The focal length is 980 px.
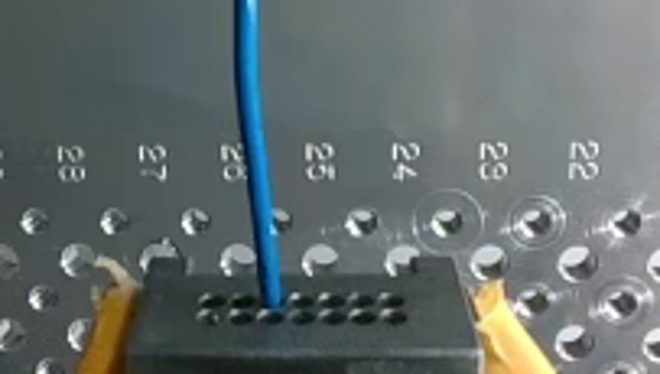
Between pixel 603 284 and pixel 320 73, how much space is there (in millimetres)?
83

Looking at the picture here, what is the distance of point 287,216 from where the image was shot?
0.770ft

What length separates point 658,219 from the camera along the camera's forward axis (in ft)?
0.749

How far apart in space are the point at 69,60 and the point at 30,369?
0.266ft

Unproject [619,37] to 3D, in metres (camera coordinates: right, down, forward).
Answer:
(0.063, -0.033, 0.217)

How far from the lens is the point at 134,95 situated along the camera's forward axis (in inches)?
8.92

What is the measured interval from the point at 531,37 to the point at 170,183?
0.090m

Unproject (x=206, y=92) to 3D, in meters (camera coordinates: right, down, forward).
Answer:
(-0.029, -0.022, 0.225)

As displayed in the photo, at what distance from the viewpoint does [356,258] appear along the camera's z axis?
0.235 meters

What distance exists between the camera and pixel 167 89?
226 mm

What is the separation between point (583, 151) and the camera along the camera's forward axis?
22.5cm

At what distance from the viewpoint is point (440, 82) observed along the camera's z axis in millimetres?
222

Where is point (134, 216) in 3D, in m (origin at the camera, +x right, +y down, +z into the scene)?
(-0.047, 0.007, 0.235)

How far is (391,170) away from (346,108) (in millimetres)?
18

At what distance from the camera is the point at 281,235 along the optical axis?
234mm

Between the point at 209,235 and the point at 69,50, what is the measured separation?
55mm

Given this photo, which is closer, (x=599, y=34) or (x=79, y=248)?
(x=599, y=34)

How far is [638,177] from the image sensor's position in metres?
0.226

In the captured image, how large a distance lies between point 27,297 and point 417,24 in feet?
0.384
